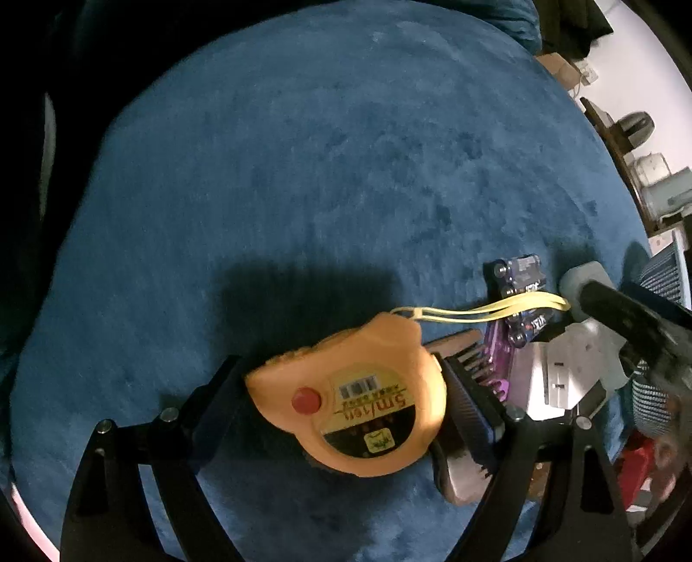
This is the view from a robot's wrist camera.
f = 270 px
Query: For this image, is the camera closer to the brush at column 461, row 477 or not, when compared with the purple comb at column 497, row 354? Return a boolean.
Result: True
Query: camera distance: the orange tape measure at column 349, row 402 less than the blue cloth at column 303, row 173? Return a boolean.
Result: True
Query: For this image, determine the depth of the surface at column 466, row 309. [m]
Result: 0.115 m.
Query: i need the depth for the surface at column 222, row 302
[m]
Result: 0.099 m.
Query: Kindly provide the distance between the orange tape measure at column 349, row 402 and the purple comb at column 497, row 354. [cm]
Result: 7.8 cm.
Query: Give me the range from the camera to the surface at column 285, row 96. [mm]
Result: 121 mm.
